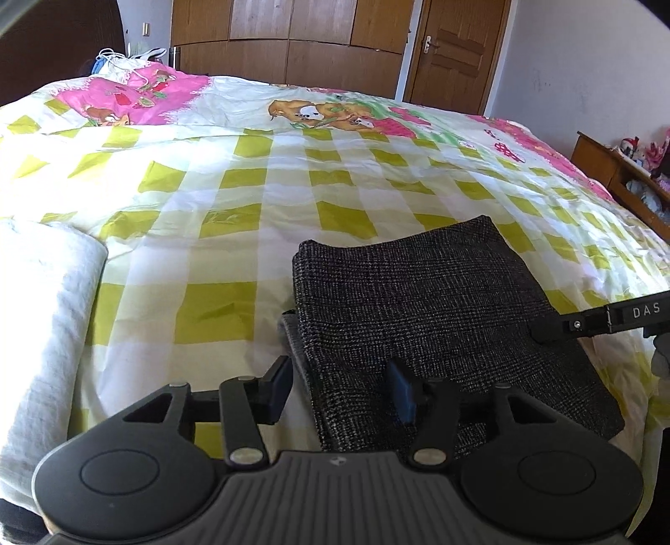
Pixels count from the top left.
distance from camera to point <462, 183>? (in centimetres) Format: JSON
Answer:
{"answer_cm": 43.8}
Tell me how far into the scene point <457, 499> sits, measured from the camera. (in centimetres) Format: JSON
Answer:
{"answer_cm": 4.6}
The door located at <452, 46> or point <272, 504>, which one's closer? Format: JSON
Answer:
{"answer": "point <272, 504>"}
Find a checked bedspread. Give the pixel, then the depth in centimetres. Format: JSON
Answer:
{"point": [251, 201], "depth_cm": 31.3}
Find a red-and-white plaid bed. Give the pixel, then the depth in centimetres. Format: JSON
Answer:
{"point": null, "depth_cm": null}
